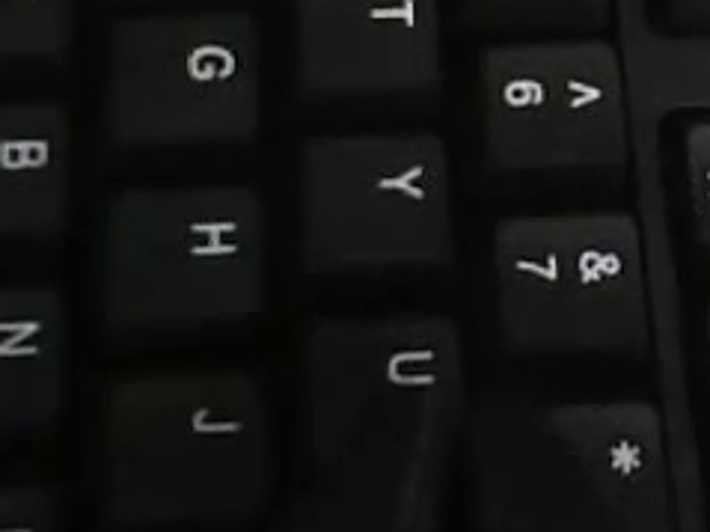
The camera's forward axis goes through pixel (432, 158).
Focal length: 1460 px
- How many m is the key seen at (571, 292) from the camera along each axis? The axes are x right, y down, z forward; give signed x, y, z.
= 0.013, 0.013, 0.144
